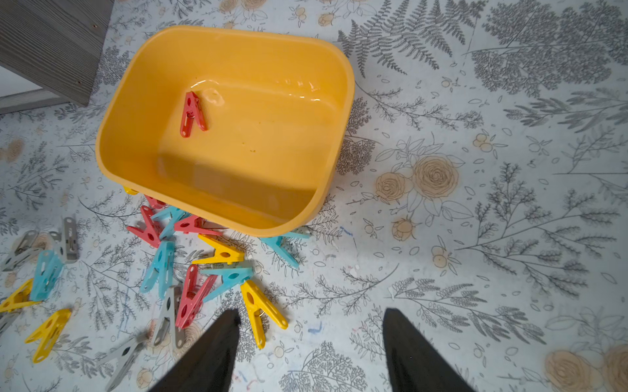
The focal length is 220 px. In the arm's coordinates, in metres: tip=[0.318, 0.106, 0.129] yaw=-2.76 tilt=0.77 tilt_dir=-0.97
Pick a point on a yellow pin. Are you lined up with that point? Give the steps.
Yellow pin: at (60, 319)
Spot straight below the gripper: (338, 291)
Error right in the image ≈ -0.324 m
Error up in the image ≈ -0.038 m
Image right, in the arm's axes = (cos(yaw), sin(yaw)) = (cos(-2.76), sin(-2.76)) = (-0.928, -0.372)
Image up, in the arm's axes = (-sin(yaw), cos(yaw)) = (0.372, -0.928)
Move = error right * image right + error up * image up = -0.324 * (-0.928, -0.372) + (-0.038) * (0.372, -0.928) = (0.287, 0.156) m
Target = tip + move = (0.318, 0.106) + (0.287, 0.156) = (0.605, 0.262) m
Length of the move = sqrt(0.287^2 + 0.156^2) = 0.327 m
Lined up (within 0.02 m)? 0.327 >= 0.02, so no
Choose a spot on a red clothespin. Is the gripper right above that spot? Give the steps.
Red clothespin: at (193, 112)
Spot straight below the gripper: (338, 291)
Error right in the image ≈ -0.170 m
Error up in the image ≈ 0.189 m
Image right, in the arm's axes = (cos(yaw), sin(yaw)) = (cos(-2.76), sin(-2.76)) = (-0.928, -0.372)
Image up, in the arm's axes = (-sin(yaw), cos(yaw)) = (0.372, -0.928)
Move = error right * image right + error up * image up = -0.170 * (-0.928, -0.372) + 0.189 * (0.372, -0.928) = (0.228, -0.112) m
Target = tip + move = (0.318, 0.106) + (0.228, -0.112) = (0.546, -0.006) m
Length of the move = sqrt(0.228^2 + (-0.112)^2) = 0.254 m
Lined up (within 0.02 m)? 0.254 >= 0.02, so no
